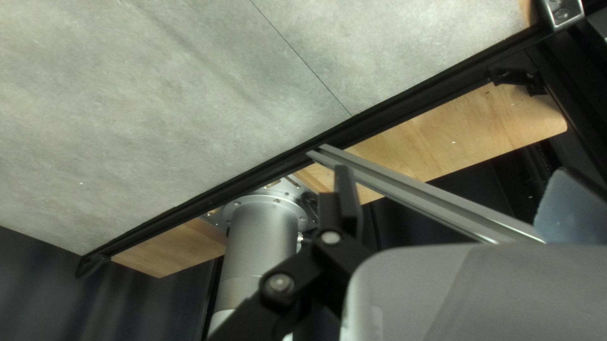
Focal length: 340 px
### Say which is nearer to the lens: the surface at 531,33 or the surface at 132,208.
surface at 531,33

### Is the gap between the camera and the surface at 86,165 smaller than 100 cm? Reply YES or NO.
YES

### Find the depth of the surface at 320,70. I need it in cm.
31.0

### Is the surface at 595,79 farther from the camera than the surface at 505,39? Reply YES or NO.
NO

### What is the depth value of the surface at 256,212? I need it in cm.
45.8

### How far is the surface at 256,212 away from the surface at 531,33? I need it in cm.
34.9

